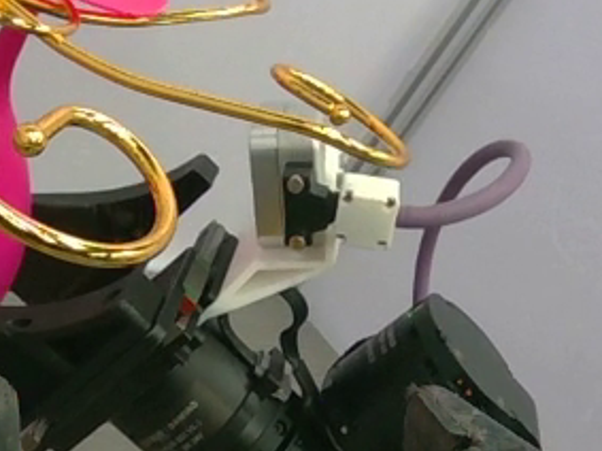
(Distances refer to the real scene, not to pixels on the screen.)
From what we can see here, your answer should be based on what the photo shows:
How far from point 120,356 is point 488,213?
69.6cm

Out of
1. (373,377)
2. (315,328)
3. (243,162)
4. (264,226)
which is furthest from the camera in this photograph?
(315,328)

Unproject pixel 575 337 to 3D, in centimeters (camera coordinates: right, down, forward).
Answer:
(24.8, 10.3, 85.3)

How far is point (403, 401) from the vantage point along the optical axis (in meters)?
0.31

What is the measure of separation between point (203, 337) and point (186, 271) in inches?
1.01

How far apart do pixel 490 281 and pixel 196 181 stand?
1.969 ft

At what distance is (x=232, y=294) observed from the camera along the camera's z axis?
306 mm

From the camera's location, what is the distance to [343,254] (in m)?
1.02

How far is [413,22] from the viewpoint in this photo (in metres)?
0.93

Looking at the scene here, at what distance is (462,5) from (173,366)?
0.73 metres

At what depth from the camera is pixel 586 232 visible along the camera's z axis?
86.2 cm

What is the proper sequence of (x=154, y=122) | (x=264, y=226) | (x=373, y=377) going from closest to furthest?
(x=264, y=226) < (x=373, y=377) < (x=154, y=122)

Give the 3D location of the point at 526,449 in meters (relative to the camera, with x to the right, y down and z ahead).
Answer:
(0.027, 0.027, 0.112)

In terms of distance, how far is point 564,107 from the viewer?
893mm

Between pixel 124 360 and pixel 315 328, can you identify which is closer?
pixel 124 360

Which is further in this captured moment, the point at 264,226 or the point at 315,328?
the point at 315,328

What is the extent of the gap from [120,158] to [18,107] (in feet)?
0.40

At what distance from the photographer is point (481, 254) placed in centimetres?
92.2

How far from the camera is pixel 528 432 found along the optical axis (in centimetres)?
30.5

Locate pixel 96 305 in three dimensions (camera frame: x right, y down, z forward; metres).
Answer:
(-0.061, 0.024, 0.270)

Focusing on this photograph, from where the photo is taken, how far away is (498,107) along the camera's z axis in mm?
934

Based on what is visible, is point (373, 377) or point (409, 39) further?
point (409, 39)

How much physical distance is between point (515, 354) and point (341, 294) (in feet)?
0.70
